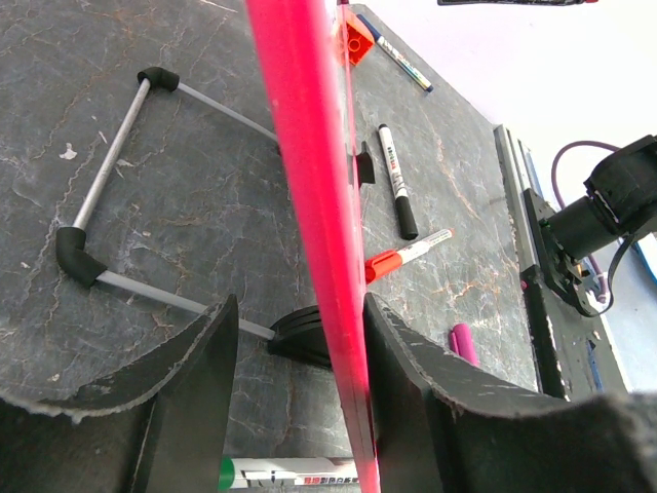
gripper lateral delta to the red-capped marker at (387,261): right 6 cm
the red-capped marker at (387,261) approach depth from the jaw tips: 10 cm
